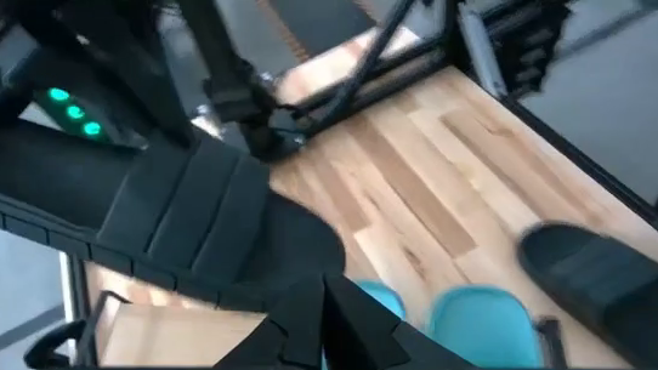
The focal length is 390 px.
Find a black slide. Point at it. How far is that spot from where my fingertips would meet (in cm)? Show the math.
Where the fingertips would meet: pixel (328, 290), depth ≈ 11.0 cm
Black slide: pixel (602, 280), depth ≈ 40.3 cm
Forward = object depth - fingertip depth = 40.3 - 11.0 = 29.3 cm
Right of the fingertips ≈ 31.3 cm
Down from the fingertips ≈ 4.2 cm
Distance = √(forward² + right² + down²) = √(29.3² + 31.3² + 4.2²) = 43.1 cm
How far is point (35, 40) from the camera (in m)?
0.188
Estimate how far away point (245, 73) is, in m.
0.564
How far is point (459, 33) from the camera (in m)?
0.642
